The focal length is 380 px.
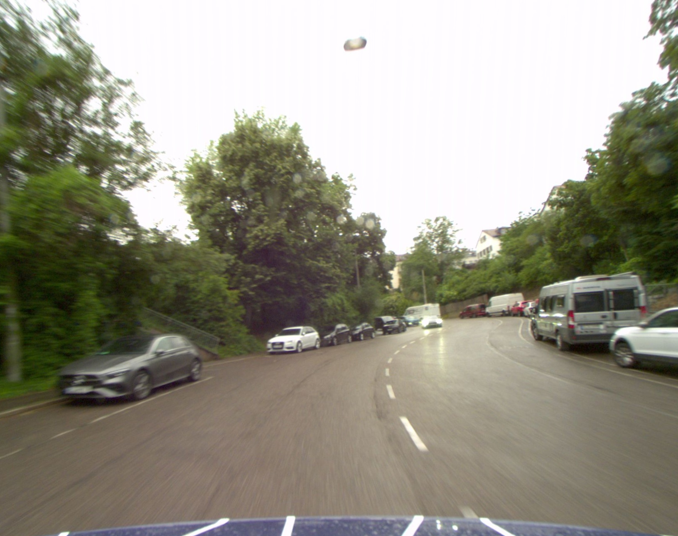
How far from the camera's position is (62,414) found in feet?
22.1

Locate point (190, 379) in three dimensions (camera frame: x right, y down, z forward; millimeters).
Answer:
(-4198, 3110, 9928)

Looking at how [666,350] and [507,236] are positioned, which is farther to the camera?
[507,236]

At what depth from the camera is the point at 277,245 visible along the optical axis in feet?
75.8

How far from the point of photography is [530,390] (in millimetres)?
8536

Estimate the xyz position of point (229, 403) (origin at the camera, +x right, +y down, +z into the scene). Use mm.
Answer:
(-2363, 2894, 7578)

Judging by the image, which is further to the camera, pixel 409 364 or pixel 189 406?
pixel 409 364

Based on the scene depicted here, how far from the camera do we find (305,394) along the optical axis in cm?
826

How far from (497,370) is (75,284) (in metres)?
14.0

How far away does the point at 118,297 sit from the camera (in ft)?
42.5

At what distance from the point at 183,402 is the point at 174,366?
148 centimetres

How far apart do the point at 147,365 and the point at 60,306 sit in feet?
21.7

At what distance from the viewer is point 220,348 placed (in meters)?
19.7

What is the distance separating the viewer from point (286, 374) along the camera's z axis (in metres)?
11.8

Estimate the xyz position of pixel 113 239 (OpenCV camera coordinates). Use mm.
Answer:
(-7081, -919, 11335)

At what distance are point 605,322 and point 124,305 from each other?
1647cm

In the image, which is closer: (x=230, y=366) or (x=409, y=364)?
(x=409, y=364)

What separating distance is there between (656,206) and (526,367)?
8.18 meters

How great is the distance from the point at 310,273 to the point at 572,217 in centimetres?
1843

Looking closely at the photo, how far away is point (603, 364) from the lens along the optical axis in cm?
1176

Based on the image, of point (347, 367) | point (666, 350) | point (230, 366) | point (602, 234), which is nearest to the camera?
point (666, 350)

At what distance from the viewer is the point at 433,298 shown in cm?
7685

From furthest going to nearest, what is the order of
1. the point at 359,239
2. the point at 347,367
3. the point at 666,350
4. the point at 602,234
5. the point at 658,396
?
the point at 359,239 → the point at 602,234 → the point at 347,367 → the point at 666,350 → the point at 658,396
